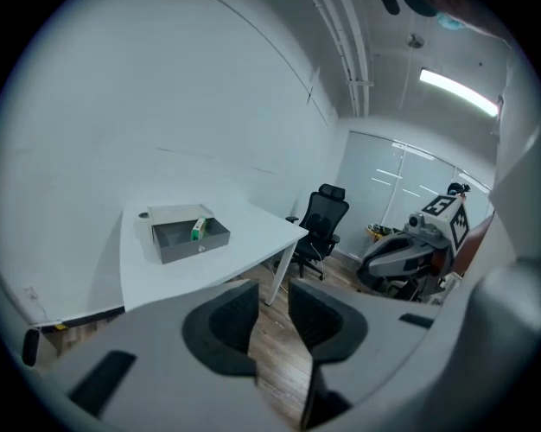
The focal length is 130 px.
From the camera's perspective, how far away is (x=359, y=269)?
1.838 meters

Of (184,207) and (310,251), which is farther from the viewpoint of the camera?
(310,251)

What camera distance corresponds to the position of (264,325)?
0.807 meters

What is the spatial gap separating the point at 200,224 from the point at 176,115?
1.842 ft

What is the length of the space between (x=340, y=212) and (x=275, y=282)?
107.8cm

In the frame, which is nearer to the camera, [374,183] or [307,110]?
[307,110]

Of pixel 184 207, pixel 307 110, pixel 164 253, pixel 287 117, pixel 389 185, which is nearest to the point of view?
pixel 164 253

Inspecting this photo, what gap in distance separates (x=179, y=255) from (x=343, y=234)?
2596 millimetres

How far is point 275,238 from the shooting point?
60.1 centimetres

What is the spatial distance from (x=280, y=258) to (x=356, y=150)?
2.343m

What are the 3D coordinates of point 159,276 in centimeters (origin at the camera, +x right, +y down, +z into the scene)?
(-25.5, 13.9, 22.9)

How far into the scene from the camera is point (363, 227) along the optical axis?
207.0 cm

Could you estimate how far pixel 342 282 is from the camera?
1.488 m

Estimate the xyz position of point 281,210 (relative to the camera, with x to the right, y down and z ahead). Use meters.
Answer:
(0.135, -0.070, 1.612)

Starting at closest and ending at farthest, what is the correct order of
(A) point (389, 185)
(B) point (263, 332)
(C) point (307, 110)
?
1. (B) point (263, 332)
2. (C) point (307, 110)
3. (A) point (389, 185)

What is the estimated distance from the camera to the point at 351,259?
217.8 centimetres

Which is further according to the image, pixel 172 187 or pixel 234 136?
pixel 234 136

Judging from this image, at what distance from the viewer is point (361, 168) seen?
2.000 metres

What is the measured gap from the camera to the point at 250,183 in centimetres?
103.5

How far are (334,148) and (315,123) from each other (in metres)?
1.008

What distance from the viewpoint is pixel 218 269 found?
0.323 meters

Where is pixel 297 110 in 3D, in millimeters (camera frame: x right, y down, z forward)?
(273, -1084, 1101)

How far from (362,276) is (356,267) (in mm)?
367
